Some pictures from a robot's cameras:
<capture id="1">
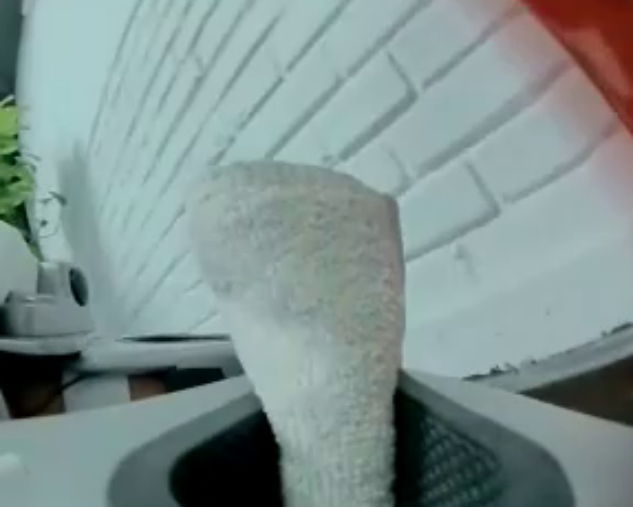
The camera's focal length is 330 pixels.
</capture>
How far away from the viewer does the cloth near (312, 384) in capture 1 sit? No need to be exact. Approximately 8 cm.
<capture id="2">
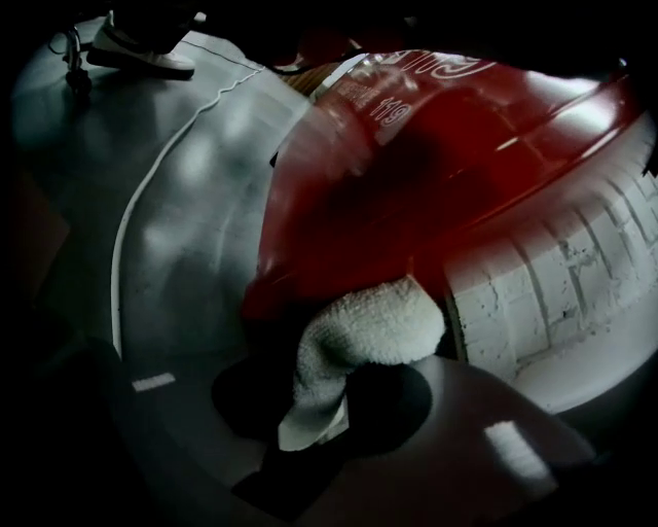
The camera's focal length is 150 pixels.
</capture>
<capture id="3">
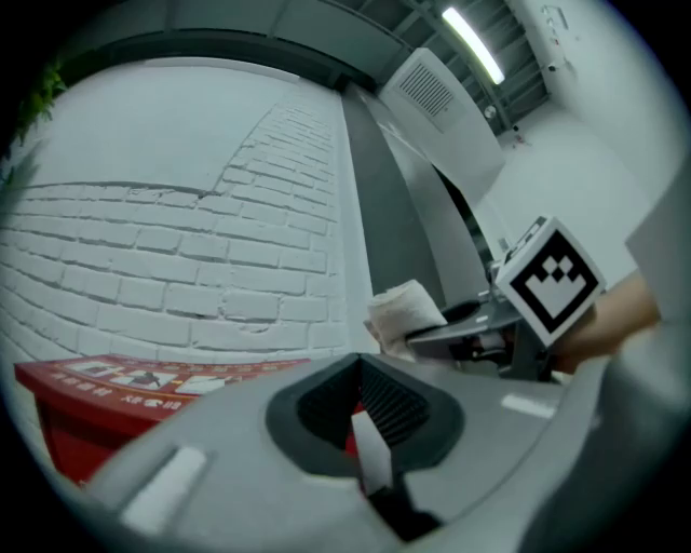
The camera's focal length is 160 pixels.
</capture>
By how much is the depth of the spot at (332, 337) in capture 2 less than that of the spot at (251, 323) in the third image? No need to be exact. 22 cm.
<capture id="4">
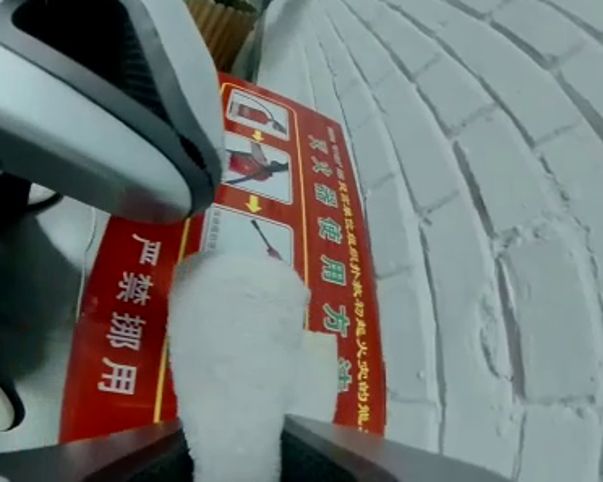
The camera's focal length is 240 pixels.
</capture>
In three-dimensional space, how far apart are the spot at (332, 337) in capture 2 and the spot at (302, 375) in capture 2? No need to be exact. Approximately 3 cm.
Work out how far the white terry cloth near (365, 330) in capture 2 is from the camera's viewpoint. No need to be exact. Approximately 6 cm.
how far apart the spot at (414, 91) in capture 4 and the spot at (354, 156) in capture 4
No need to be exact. Approximately 12 cm.
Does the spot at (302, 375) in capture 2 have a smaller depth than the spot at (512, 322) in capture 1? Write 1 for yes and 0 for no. 1
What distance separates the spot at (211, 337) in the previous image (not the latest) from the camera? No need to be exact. Approximately 24 cm.
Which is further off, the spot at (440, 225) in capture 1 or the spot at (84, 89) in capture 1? The spot at (84, 89) in capture 1.
